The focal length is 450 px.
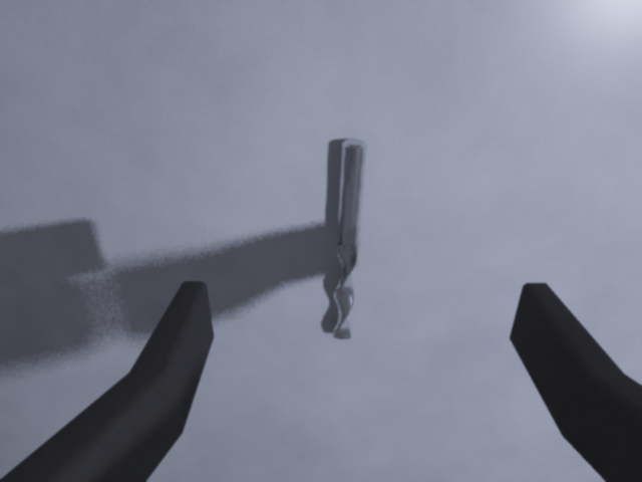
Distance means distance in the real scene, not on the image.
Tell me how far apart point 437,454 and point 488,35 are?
0.637ft

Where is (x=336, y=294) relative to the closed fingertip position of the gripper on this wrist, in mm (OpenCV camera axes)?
(-5, 2, 57)

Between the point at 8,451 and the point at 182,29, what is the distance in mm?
223

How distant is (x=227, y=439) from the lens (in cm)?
22.3

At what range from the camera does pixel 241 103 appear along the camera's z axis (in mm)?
144

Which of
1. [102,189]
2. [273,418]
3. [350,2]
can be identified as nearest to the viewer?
[350,2]

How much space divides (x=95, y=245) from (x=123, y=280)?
1.7cm

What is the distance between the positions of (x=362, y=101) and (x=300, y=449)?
17.2 centimetres

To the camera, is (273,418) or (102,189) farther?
(273,418)

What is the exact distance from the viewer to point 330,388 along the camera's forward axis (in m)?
0.206

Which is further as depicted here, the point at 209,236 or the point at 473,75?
the point at 209,236

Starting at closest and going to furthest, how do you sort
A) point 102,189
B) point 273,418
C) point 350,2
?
point 350,2, point 102,189, point 273,418

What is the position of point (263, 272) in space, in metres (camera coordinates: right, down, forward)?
(-0.022, 0.012, 0.175)

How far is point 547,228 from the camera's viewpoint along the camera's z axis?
0.547 feet

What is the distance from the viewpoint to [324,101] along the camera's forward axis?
144 millimetres

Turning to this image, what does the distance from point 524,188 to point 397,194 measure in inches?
1.74

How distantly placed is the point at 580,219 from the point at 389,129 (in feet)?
0.260

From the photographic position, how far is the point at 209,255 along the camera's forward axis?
171mm

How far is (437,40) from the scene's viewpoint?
5.33 inches

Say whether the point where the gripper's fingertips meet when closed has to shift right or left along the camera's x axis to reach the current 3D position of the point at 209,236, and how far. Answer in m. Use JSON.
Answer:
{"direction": "left", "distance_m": 0.052}

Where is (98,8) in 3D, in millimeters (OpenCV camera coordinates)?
(-64, -67, 130)

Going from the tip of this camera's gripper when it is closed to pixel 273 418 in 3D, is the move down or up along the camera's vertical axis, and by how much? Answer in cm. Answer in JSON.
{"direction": "down", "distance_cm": 6.6}

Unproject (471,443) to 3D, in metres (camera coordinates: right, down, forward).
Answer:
(0.075, 0.101, 0.226)

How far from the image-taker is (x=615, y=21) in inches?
5.24

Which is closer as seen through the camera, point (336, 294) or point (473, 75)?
point (473, 75)

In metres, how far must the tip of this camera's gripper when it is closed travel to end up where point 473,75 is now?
0.082

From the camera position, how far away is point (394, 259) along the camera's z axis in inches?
6.80
